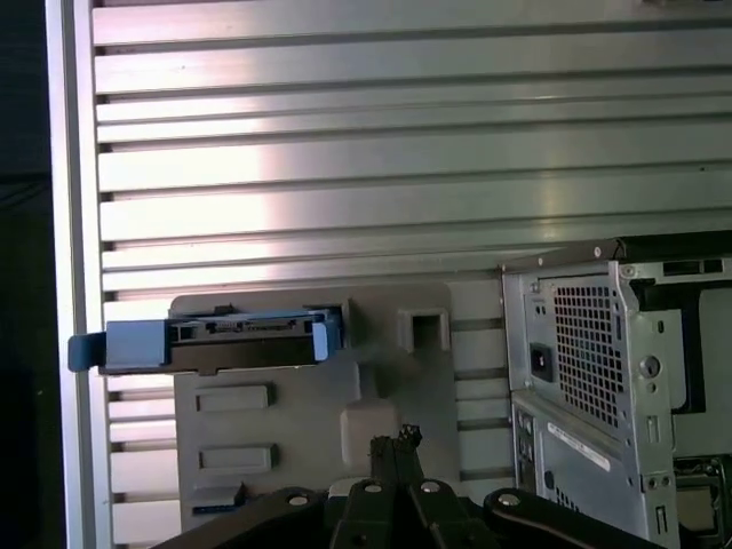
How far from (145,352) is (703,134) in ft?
1.453

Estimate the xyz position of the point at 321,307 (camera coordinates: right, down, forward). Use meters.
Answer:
(-0.031, 0.019, 0.317)

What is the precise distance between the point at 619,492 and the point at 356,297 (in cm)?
21.3

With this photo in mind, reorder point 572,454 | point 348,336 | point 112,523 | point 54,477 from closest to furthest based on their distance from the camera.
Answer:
point 572,454, point 348,336, point 112,523, point 54,477

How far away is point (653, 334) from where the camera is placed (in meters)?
0.192

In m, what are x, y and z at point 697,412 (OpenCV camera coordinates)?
(0.144, 0.058, 0.195)

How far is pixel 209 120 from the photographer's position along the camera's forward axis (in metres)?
0.363

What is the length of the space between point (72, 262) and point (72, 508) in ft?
0.635

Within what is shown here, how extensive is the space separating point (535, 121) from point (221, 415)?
344 millimetres

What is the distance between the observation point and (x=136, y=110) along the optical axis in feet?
1.188

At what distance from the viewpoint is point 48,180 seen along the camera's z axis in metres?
1.063

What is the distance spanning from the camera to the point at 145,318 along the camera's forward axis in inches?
14.08

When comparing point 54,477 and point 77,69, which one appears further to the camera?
point 54,477

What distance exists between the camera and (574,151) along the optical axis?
0.369 meters

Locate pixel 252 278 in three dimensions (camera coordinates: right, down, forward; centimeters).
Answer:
(-9.1, -0.1, 36.0)

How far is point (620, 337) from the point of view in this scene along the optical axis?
19.8cm

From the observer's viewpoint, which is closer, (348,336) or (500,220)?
(348,336)

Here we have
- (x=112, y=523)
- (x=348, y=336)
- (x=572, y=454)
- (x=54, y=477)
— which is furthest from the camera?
(x=54, y=477)

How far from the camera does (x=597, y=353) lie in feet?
0.798

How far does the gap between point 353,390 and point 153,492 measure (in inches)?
6.99

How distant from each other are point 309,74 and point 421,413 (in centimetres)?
28.5

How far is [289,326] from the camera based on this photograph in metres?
0.207

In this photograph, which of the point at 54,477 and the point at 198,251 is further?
the point at 54,477
